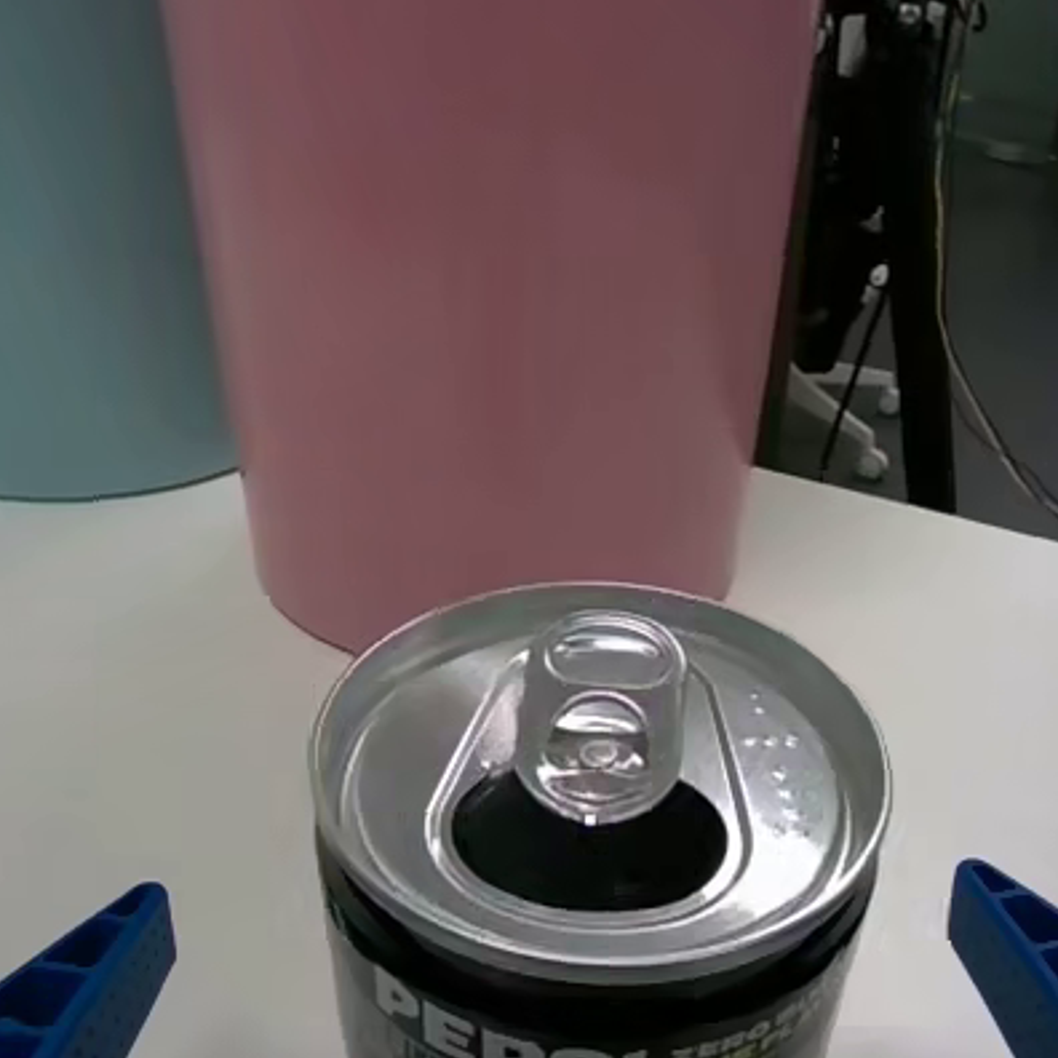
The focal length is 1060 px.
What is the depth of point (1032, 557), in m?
0.334
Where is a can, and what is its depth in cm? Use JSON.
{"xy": [594, 933], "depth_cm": 8.0}
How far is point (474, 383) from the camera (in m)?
0.227
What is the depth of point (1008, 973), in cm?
13.0
